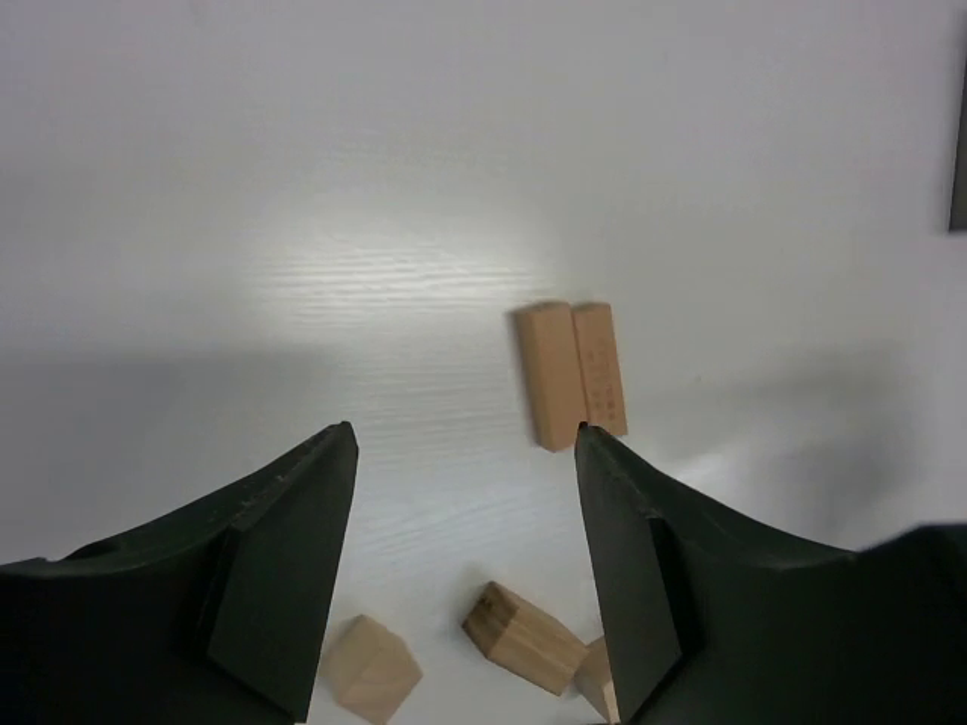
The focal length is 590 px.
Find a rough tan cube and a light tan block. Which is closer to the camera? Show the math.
Rough tan cube: pixel (370, 671), depth ≈ 26.0 cm
Light tan block: pixel (593, 317), depth ≈ 30.1 cm
Compare the depths: 26.0 < 30.1
Closer to the camera: rough tan cube
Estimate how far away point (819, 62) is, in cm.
37.1
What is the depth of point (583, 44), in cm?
28.9
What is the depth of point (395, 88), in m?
0.250
